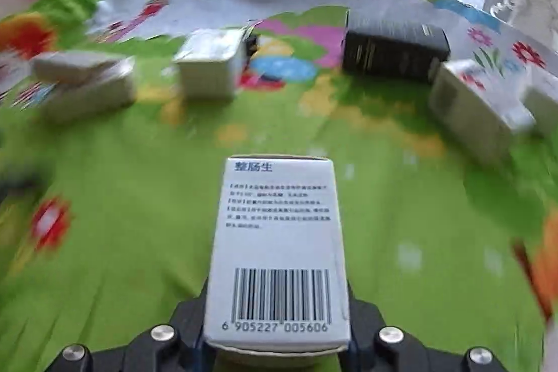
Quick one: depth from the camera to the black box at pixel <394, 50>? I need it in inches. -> It's about 8 inches away.
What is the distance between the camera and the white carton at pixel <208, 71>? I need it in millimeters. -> Its depth is about 189 millimeters.
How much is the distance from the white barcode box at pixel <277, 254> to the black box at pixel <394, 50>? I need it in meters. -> approx 0.19 meters
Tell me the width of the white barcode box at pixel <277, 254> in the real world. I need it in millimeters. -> About 39 millimeters across.
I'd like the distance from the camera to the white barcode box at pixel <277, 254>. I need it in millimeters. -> I'd estimate 87 millimeters.
